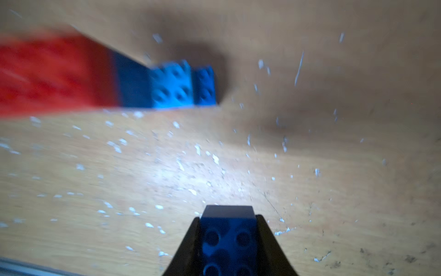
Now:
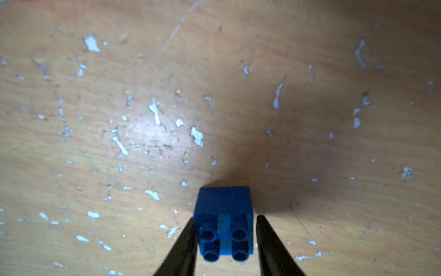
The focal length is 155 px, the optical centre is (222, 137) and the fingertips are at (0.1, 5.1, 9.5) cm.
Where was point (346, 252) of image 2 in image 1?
[304, 227]
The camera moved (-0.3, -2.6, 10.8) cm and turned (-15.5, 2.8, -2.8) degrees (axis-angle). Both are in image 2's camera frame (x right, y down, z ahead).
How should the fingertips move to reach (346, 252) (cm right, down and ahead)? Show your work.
Match in image 1: (304, 227)
Lens distortion: small
Corrected for the turn = (304, 227) rotated by (15.5, -2.8, 2.8) degrees = (283, 179)
Shift in y = 179 - 252 = -73 px
Pixels from centre = 179 - 137 = 42 px
Depth = (focal length · move down - pixels from centre · move ahead) / shift = (155 · (-2.6) - 42 · 10.8) / (-73) = (-403 - 453.6) / (-73) = -856.6 / (-73) = 11.7 cm
Right of the camera ≈ 9.4 cm
Down from the camera ≈ 8.2 cm
From the fingertips = (right, down, depth) - fingertips = (9.4, 8.2, 11.7) - (0.1, 5.1, 9.5) = (9.3, 3.1, 2.2) cm
Is that point where the fingertips would close? no
